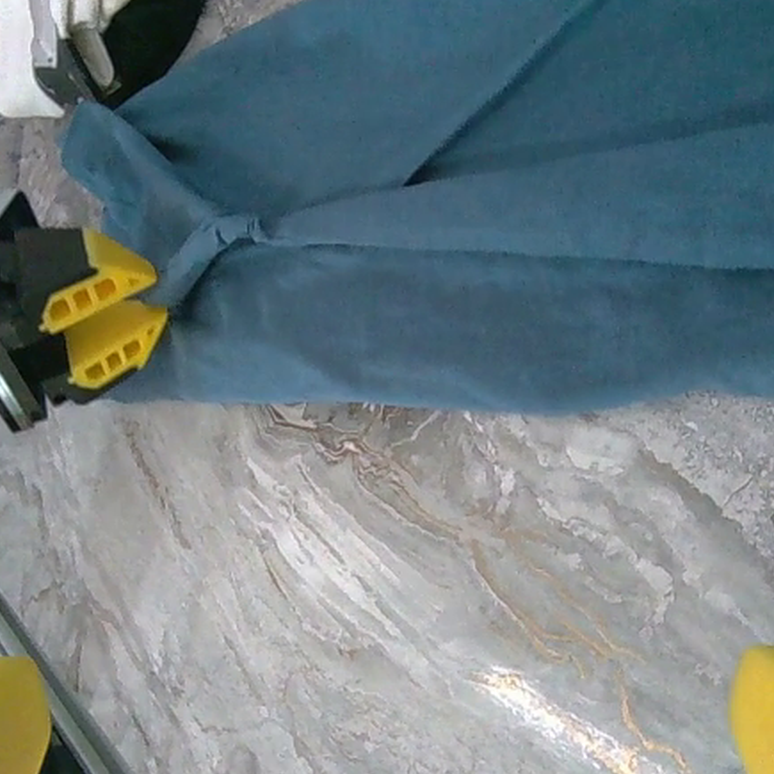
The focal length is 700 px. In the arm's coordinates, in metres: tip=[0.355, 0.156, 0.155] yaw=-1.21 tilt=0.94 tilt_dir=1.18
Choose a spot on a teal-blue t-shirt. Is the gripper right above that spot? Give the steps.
Teal-blue t-shirt: at (557, 228)
Spot straight below the gripper: (746, 592)
Offset right in the image ≈ -0.032 m
Offset up in the image ≈ 0.107 m
Image right, in the arm's axes = (cos(yaw), sin(yaw)) = (cos(-1.21), sin(-1.21)) = (0.353, -0.936)
Image up, in the arm's axes = (-sin(yaw), cos(yaw)) = (0.936, 0.353)
Move = offset right · image right + offset up · image up = -0.032 · (0.353, -0.936) + 0.107 · (0.936, 0.353) = (0.089, 0.068) m
Target = tip + move = (0.355, 0.156) + (0.089, 0.068) = (0.444, 0.224) m
Length of the move = √(0.089² + 0.068²) = 0.112 m
Lined up (within 0.02 m)? 0.112 ≥ 0.02, so no
